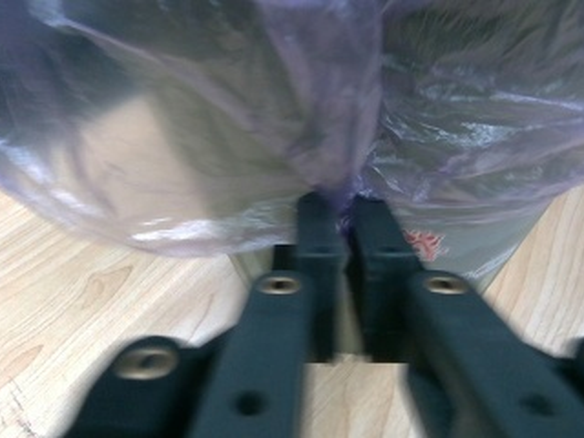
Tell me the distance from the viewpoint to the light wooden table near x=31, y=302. 25.7cm
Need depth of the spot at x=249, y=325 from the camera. 6.5cm
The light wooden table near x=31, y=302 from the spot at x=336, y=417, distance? 20.3cm
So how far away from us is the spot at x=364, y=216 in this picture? 9.9cm
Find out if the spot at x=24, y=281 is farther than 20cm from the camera yes
